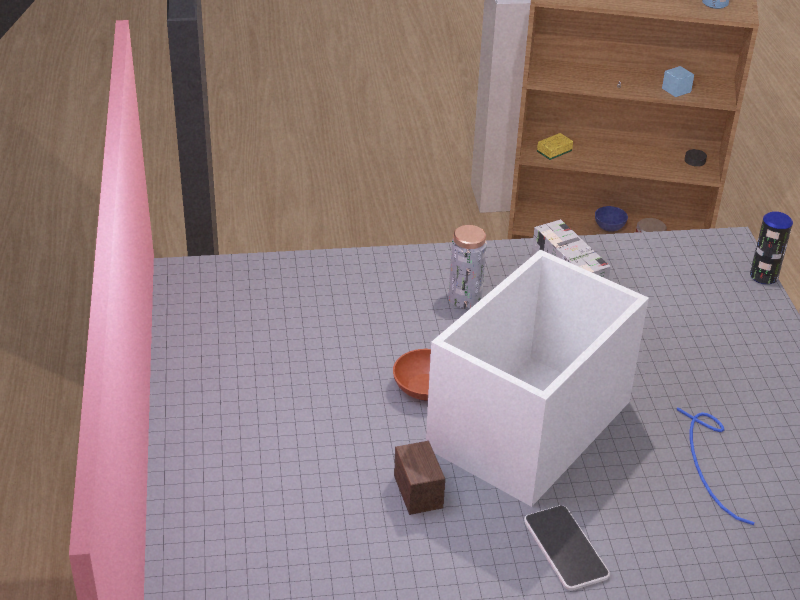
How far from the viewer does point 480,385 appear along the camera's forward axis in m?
1.917

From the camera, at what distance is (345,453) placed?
205.9 cm

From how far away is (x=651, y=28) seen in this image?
11.427 feet

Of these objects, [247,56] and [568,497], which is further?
[247,56]

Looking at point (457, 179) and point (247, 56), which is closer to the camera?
point (457, 179)

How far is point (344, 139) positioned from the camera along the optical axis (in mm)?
4607

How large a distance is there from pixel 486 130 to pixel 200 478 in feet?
7.517

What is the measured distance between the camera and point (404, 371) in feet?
7.198

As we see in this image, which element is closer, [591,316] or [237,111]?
[591,316]

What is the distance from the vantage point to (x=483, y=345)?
6.779ft

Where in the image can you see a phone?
(566, 547)

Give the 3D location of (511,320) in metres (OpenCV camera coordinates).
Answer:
(0.180, 0.033, 2.117)

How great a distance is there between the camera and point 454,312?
7.695ft

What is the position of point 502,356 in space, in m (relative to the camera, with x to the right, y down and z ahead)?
(0.168, 0.093, 2.147)

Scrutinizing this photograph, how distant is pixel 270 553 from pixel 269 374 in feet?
1.282

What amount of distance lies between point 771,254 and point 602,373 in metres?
0.571

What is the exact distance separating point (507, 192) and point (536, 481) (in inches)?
93.16

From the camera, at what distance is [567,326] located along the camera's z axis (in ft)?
7.078

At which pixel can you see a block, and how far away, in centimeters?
(419, 477), 193.2 centimeters
